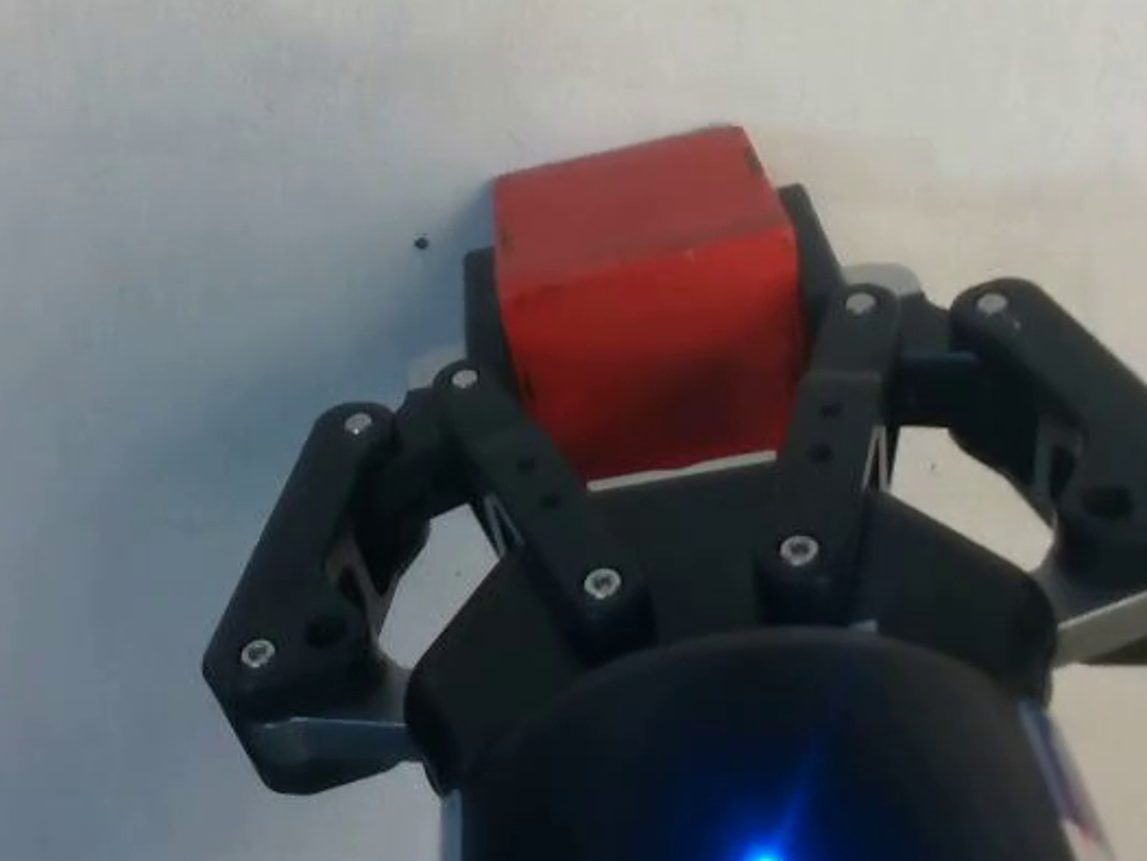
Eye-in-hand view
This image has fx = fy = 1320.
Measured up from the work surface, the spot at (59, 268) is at 0.0 centimetres.
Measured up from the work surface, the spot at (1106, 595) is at 13.9 centimetres.
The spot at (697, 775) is 17.2 centimetres above the work surface.
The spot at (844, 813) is 17.8 centimetres above the work surface.
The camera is 24.9 centimetres above the work surface.
